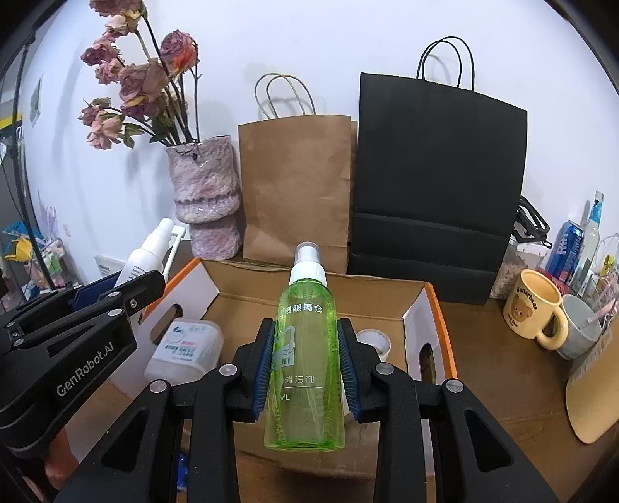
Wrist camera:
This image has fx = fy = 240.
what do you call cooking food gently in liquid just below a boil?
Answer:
simmering
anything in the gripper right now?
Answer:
Yes, it has a translucent green bottle between its jaws.
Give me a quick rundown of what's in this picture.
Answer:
A black gripper holds a bottle over an open cardboard box on a table, with paper bags, a vase of flowers and a mug around it.
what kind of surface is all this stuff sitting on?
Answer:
It's sitting on a brown wooden-looking tabletop against a white wall.
Depth estimate for the cardboard box at (409,293), please. In cm, please. Leave out the unit.
Answer:
28.1
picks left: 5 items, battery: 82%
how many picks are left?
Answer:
There are 5 items left to pick.
